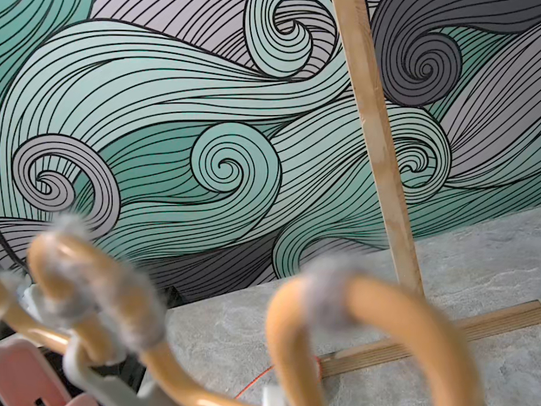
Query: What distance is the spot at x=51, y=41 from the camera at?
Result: 58.5 centimeters.
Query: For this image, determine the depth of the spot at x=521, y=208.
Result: 65.7 centimeters.
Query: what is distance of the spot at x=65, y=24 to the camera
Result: 57.6 centimeters.
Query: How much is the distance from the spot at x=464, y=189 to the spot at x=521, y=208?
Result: 11.4 centimeters.
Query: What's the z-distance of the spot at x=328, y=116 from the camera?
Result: 60.6 centimeters.
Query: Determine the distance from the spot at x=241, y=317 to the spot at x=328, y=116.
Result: 32.9 centimeters.
